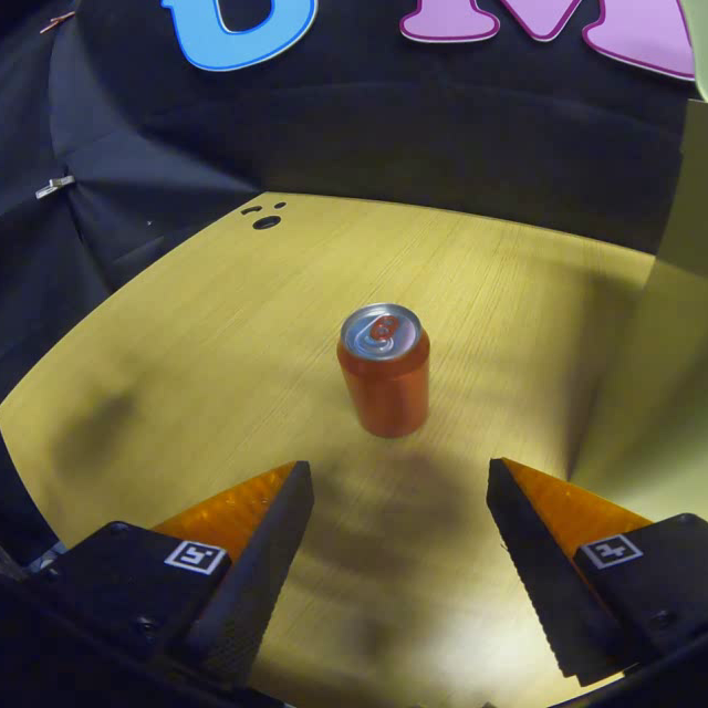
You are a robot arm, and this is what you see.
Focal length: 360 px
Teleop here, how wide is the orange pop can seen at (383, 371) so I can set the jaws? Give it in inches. From the image, the width of the orange pop can seen at (383, 371) is estimated at 2.2 inches.
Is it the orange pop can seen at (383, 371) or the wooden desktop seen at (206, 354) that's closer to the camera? Out of the orange pop can seen at (383, 371) and the wooden desktop seen at (206, 354), closest to the camera is the orange pop can.
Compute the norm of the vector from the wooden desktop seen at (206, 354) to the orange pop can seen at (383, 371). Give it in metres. The direct distance between the wooden desktop seen at (206, 354) and the orange pop can seen at (383, 371) works out to 0.274 metres.
